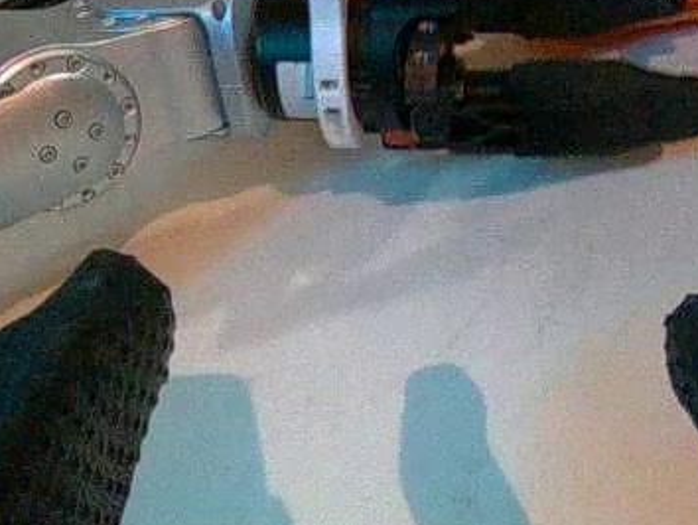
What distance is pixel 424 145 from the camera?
0.249m

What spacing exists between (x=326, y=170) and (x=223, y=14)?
0.086 m

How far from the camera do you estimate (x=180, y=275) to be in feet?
1.018

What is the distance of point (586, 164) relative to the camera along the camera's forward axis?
9.67 inches

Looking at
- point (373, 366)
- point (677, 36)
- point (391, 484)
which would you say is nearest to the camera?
point (391, 484)

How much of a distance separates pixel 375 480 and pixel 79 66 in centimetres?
14.9

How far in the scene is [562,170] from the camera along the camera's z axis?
249 mm

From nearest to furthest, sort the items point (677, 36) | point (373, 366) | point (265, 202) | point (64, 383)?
point (64, 383) → point (373, 366) → point (677, 36) → point (265, 202)

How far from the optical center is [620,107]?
222 mm

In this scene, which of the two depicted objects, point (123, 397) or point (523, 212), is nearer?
point (123, 397)

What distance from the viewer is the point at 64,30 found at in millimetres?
246

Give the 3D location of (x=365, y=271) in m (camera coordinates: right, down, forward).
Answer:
(0.006, 0.003, 0.258)

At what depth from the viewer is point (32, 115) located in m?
0.237

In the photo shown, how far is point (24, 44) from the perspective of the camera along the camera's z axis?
0.783 ft

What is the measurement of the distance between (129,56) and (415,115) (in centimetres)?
9.0

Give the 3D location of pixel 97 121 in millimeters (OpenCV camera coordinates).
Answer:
(-78, -44, 247)

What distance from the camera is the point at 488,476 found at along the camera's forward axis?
0.184 metres

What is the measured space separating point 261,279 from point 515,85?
112mm

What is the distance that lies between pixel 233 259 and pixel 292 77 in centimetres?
7.9

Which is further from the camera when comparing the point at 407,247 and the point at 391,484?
the point at 407,247

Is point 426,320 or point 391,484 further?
point 426,320

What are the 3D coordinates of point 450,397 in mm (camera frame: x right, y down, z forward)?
(26, 35, 205)

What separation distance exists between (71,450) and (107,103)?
0.625 ft
